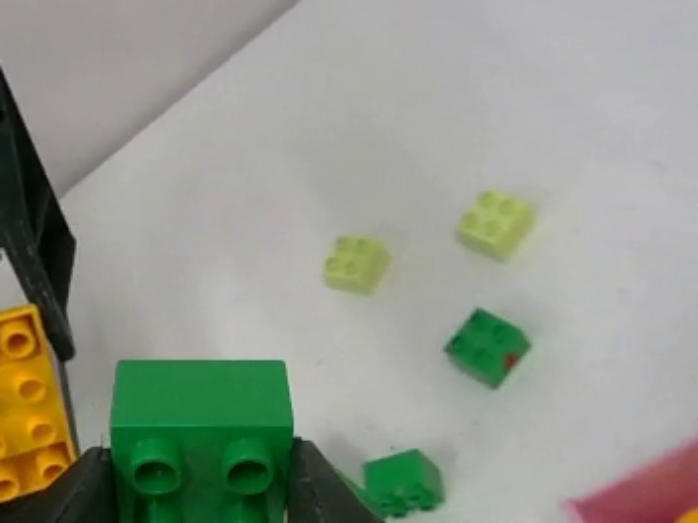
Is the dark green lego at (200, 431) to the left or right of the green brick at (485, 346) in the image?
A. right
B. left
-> B. left
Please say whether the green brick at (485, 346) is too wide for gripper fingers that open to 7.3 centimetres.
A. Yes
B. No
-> B. No
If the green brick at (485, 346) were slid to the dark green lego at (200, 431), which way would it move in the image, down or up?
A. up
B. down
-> B. down
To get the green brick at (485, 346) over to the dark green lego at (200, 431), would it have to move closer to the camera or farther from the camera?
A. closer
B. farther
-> A. closer
